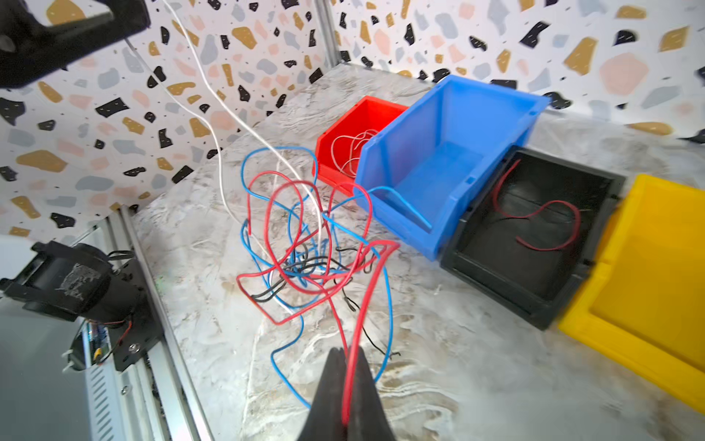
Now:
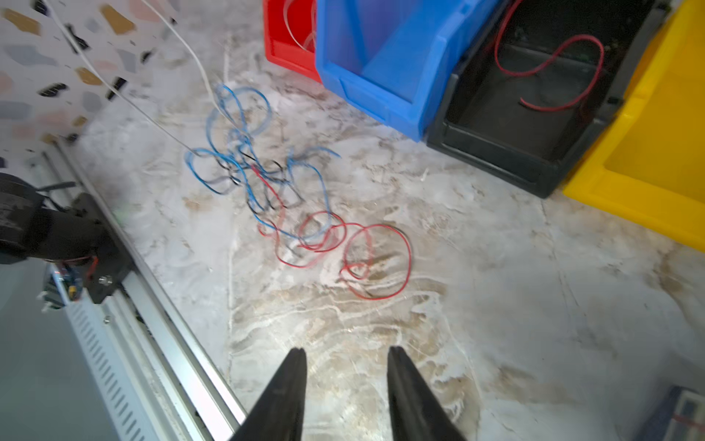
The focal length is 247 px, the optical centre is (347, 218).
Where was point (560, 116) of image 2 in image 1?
[551, 256]
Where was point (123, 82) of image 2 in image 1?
[190, 170]
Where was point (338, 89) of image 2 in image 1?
[368, 208]
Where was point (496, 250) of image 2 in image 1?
[504, 373]
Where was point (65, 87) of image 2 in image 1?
[144, 170]
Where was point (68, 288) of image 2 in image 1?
[95, 350]
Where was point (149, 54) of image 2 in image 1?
[215, 152]
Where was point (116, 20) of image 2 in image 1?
[198, 127]
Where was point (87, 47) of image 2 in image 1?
[171, 144]
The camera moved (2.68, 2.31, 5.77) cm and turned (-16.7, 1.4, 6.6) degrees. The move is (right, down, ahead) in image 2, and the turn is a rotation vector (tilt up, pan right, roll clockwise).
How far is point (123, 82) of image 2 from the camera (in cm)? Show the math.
Match in image 1: (190, 170)
Lens distortion: small, but non-square pixels can throw off triangulation
Depth: about 56.0 cm
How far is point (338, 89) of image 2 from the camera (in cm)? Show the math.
Match in image 1: (368, 208)
Lens distortion: small, but non-square pixels can throw off triangulation
Depth: about 31.0 cm
